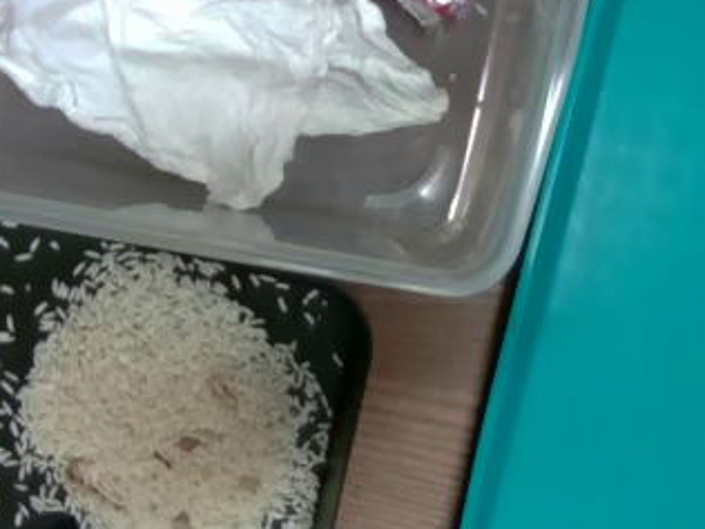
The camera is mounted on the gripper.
Distance from camera to the spot at pixel (306, 280): does it exceed 0.5 metres? (Y/N)
=> N
Give the 3D distance separating the spot at pixel (32, 393) and the spot at pixel (273, 208).
=> approx. 0.131 metres
Between the spot at pixel (273, 208) and the spot at pixel (581, 5), which is nearer the lens?
=> the spot at pixel (581, 5)
What's the z-distance of the spot at pixel (460, 246) from the camera?
=> approx. 0.298 metres
Can you measure the spot at pixel (460, 246) to the spot at pixel (527, 422)?
=> approx. 0.085 metres
How far would I have to move to get from the spot at pixel (581, 5) to the spot at pixel (474, 12) in a straight line?
=> approx. 0.100 metres
